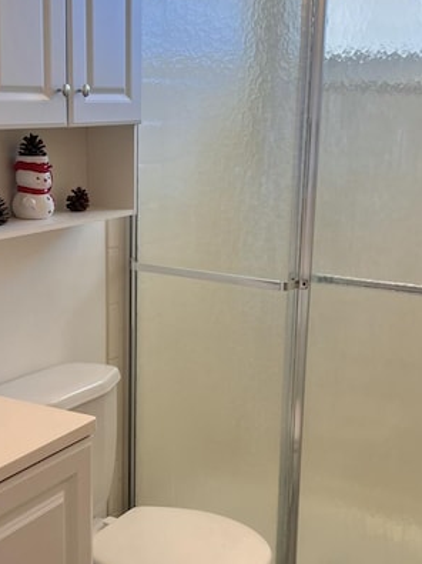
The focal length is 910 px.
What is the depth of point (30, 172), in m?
2.160
